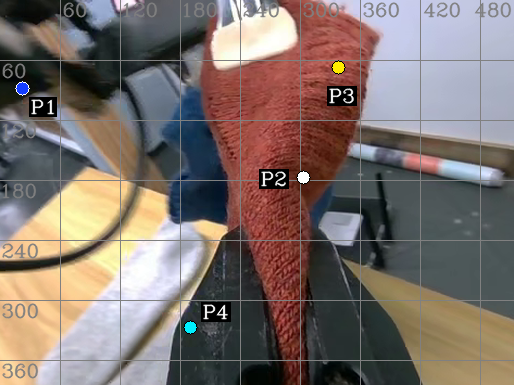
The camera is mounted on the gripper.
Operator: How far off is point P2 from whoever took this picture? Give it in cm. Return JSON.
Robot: {"result_cm": 8.8}
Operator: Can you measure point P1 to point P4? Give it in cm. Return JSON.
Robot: {"result_cm": 11.5}
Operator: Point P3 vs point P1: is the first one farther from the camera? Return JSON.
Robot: {"result": false}
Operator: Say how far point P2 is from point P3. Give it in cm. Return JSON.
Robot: {"result_cm": 3.0}
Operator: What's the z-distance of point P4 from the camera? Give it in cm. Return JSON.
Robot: {"result_cm": 6.3}
